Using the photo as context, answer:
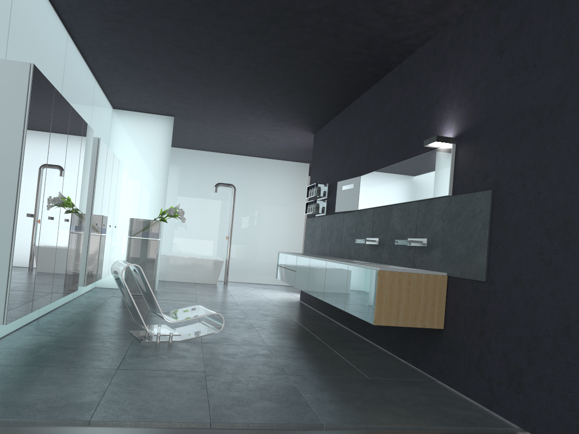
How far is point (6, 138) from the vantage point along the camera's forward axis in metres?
4.19

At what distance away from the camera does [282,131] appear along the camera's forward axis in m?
11.4

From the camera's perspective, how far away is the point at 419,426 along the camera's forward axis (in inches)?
143

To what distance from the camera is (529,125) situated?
3988 millimetres

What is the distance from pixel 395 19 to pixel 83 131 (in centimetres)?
399

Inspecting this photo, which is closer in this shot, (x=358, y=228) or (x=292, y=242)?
(x=358, y=228)

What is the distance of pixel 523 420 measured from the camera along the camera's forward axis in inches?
147

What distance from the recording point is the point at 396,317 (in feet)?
16.0

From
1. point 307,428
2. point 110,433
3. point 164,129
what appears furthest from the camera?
point 164,129

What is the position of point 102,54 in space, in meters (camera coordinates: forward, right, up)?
(7.38, -2.75, 2.55)

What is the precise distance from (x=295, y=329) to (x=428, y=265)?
2.68m

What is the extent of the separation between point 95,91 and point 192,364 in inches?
233

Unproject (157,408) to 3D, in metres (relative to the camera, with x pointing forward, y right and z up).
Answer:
(3.53, -0.93, -1.27)

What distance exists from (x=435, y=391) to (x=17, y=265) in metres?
3.89

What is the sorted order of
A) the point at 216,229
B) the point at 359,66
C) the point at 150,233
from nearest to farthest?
the point at 359,66 → the point at 150,233 → the point at 216,229

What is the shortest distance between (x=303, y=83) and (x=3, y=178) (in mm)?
4912

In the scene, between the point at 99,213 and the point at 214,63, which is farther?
the point at 99,213

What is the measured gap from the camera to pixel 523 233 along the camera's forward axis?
155 inches

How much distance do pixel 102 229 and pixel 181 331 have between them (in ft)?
9.93

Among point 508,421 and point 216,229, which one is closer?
point 508,421

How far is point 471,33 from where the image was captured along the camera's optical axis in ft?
16.4

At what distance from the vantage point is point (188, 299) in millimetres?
9846

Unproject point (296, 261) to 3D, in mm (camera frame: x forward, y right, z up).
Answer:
(8503, 120, -567)
